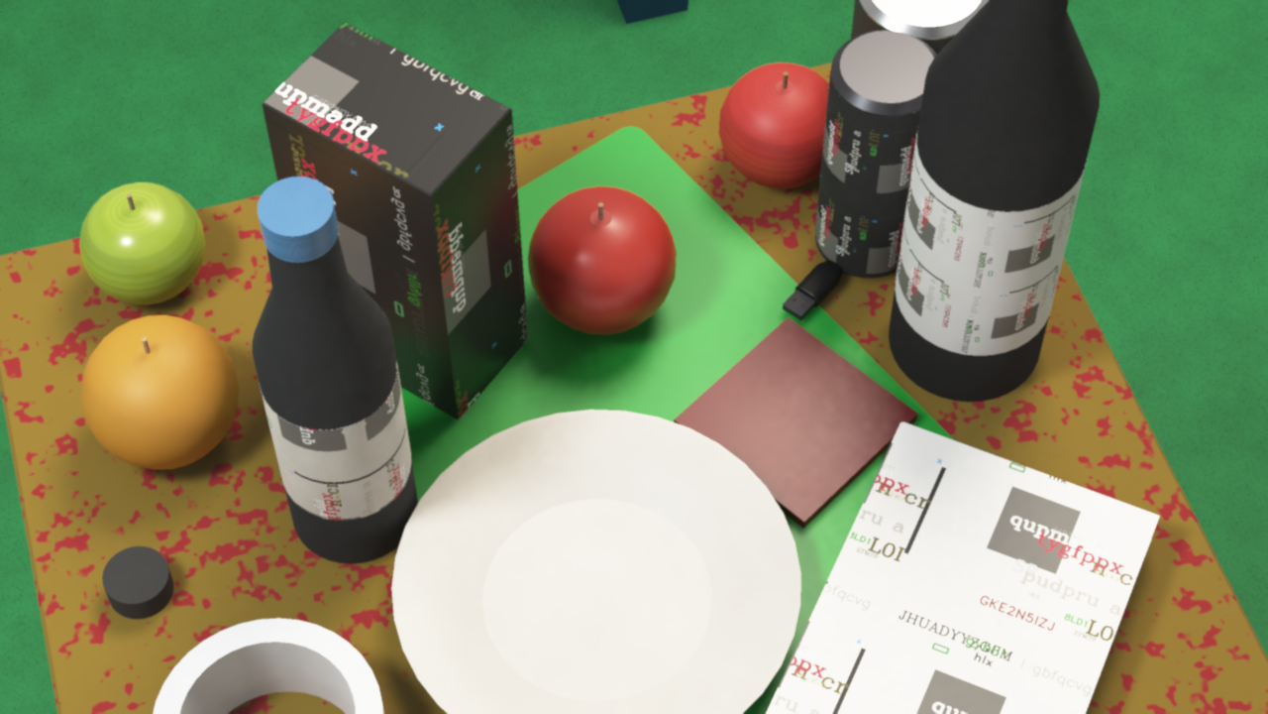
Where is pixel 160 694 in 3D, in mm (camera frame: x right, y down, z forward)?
(-203, 145, 1011)

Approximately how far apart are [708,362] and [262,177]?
1.344 meters

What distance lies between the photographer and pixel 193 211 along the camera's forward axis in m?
1.172

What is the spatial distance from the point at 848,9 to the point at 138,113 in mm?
770

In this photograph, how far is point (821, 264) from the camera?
1187 mm

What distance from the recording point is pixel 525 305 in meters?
1.150

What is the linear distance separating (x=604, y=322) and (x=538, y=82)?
138.9 centimetres

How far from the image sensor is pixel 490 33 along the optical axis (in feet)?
8.333

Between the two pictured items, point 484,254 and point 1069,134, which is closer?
point 1069,134

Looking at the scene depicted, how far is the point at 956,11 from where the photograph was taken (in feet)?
3.726

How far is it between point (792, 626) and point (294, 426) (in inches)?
9.48

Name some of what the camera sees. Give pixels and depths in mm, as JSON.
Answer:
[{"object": "USB stick", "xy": [813, 289], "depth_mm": 1178}, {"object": "plate", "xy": [596, 573], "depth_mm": 1093}]

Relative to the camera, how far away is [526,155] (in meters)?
1.244

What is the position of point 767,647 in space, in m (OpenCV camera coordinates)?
(0.060, 0.130, 1.056)

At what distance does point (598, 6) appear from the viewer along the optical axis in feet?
8.404

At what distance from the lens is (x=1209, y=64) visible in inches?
98.79

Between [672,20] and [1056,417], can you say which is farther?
[672,20]
